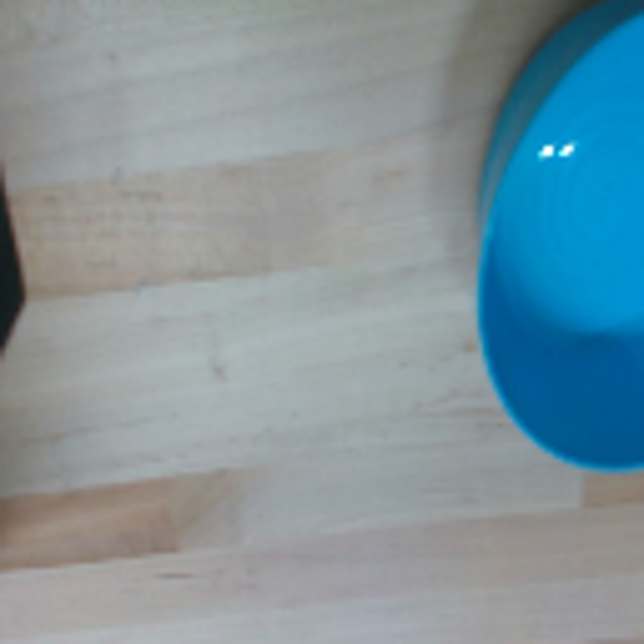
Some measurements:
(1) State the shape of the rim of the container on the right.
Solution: Rounded, like an oval
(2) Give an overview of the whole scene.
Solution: A glossy blue bowl, cut off by the right edge of the photo, sits on a light wooden surface. A dark object pokes in at the left edge, and the surface between them is bare.
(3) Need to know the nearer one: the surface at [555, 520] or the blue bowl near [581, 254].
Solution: The blue bowl near [581, 254]
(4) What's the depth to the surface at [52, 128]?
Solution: Roughly 231 mm
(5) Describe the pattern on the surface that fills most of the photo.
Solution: It has pale wood-grain strips running across it, with a few browner patches.
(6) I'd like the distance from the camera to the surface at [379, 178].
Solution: Roughly 238 mm
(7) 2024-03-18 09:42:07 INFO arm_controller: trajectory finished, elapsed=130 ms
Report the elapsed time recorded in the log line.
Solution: 130 ms
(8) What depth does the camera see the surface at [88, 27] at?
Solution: Roughly 217 mm
